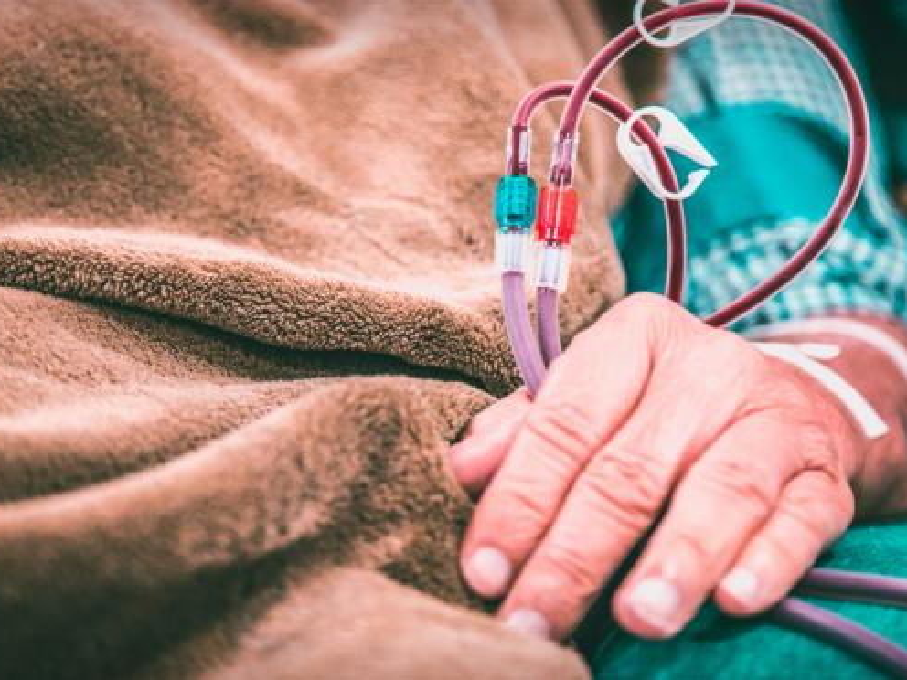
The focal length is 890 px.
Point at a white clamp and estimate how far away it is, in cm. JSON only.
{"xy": [668, 141], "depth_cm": 25.3}
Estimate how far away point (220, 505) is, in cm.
18.8
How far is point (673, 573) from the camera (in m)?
0.209
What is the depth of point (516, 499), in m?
0.219
